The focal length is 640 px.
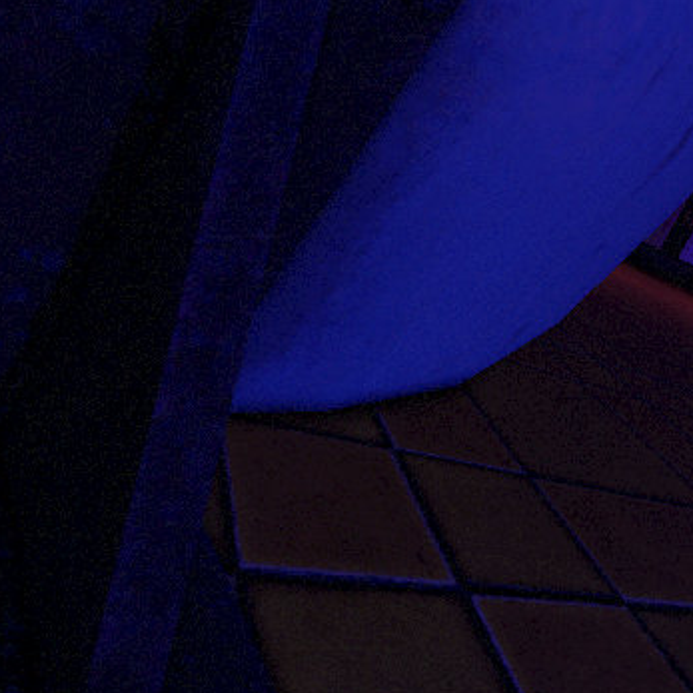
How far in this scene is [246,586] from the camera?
1.05m

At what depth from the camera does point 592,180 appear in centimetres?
131

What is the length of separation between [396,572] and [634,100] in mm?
990

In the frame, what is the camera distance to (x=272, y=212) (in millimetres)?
648

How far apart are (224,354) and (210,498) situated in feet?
2.00

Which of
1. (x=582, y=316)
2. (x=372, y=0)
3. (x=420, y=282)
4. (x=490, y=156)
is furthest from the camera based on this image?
(x=582, y=316)

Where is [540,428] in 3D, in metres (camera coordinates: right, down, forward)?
(0.67, 0.27, 2.14)

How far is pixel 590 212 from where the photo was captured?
57.2 inches

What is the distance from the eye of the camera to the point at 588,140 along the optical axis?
1.15 meters

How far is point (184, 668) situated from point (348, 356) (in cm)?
67

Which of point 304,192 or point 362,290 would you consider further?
point 362,290

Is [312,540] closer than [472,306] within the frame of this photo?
Yes

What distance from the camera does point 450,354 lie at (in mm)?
1695

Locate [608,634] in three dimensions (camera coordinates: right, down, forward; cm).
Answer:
(53, 57, 129)

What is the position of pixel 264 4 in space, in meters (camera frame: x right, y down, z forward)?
(-0.08, -0.32, 0.59)

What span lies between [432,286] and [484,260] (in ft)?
0.42

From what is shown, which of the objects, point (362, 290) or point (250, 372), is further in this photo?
point (250, 372)

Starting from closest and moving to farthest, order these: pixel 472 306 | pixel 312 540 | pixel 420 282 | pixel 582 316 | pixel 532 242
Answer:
pixel 312 540 → pixel 420 282 → pixel 532 242 → pixel 472 306 → pixel 582 316

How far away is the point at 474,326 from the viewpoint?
1.63 metres

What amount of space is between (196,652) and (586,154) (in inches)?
41.8

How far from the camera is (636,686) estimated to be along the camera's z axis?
119 centimetres

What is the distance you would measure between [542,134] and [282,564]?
867 millimetres

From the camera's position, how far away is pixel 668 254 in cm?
1264
